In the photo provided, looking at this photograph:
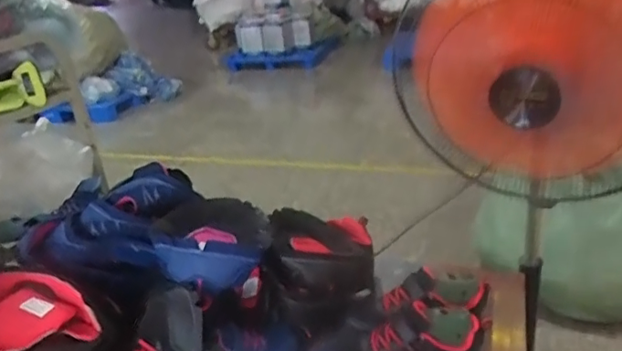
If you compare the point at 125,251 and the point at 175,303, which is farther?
the point at 125,251

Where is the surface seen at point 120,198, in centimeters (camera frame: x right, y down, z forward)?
(-29.9, 3.7, 84.4)

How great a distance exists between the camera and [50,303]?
0.720m

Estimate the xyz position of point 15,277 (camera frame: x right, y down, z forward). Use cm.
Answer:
(-40.8, 14.1, 73.9)

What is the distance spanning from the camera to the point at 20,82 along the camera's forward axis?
103.3 cm

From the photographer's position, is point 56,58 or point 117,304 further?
point 56,58

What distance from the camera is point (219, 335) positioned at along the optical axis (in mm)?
687

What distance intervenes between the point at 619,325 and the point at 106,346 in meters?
1.684

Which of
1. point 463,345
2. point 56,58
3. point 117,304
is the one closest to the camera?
point 463,345

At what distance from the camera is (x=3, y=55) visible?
1.028m

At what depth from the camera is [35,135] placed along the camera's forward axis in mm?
1175

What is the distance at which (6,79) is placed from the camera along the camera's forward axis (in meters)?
1.058

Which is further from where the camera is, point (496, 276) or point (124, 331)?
point (496, 276)

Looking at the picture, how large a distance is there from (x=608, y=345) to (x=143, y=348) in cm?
154.4

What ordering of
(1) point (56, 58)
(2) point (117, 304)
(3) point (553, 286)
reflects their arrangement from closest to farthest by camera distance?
(2) point (117, 304), (1) point (56, 58), (3) point (553, 286)

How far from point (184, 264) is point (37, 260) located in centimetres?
23.4

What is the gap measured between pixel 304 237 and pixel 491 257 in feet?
5.041

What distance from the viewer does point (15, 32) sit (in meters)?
1.009

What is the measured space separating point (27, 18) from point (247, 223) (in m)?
0.609

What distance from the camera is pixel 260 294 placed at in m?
0.792

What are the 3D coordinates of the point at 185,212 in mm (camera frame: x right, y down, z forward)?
(-198, 59, 851)

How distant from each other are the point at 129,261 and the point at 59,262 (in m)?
0.097

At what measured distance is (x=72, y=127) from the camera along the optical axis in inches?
47.00
